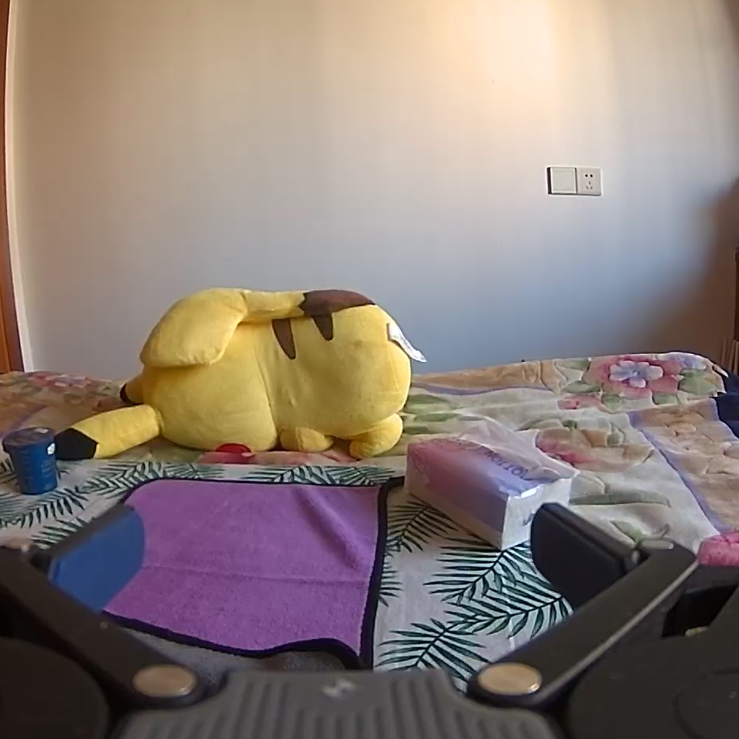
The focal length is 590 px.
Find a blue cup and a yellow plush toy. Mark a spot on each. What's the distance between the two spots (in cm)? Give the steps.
Blue cup: at (31, 447), depth: about 59.3 cm
Yellow plush toy: at (299, 371), depth: about 77.6 cm
Difference in the image plane: about 30.7 cm
Depth difference = 77.6 - 59.3 = 18.3 cm
Total distance = sqrt(difference in the image plane^2 + depth difference^2) = sqrt(30.7^2 + 18.3^2) = 35.7 cm
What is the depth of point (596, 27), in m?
1.470
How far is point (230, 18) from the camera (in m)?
1.608
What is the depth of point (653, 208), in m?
1.576
